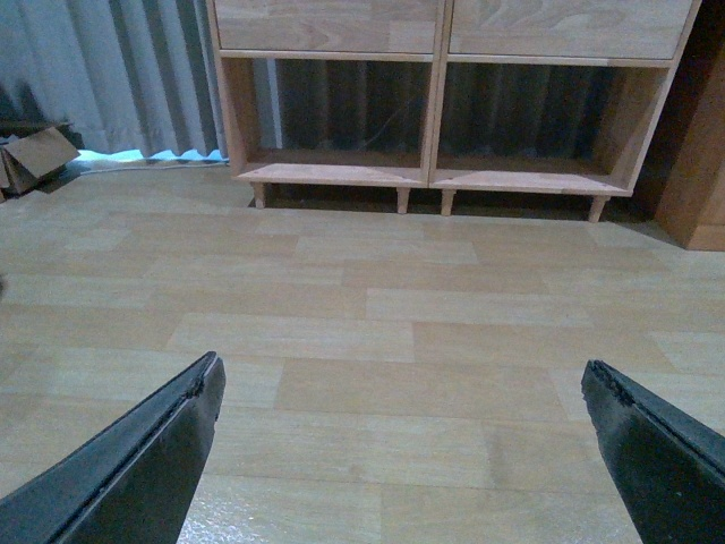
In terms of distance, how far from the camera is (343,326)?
36.51 inches

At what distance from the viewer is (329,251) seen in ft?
3.89

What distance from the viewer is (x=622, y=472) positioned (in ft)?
0.29

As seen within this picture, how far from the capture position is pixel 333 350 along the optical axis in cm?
86.9

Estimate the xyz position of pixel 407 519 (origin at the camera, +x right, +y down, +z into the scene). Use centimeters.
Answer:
(6.0, 32.0, 59.5)

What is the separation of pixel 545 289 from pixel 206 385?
107.3 cm

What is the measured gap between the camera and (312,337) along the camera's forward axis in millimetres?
898

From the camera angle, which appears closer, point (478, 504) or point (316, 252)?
point (478, 504)

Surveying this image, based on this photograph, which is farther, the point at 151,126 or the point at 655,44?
the point at 151,126

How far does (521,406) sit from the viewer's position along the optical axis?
75.7 centimetres

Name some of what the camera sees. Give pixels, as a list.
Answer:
- cardboard box (40, 153)

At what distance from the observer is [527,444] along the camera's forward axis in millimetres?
699

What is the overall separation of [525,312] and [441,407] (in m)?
0.35

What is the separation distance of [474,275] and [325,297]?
0.37 m

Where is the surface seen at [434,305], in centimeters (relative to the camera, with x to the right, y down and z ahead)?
(15.9, 6.0, 99.8)

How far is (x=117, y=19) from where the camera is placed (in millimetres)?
1551

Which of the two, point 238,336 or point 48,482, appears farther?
point 238,336

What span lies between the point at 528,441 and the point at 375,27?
961 mm
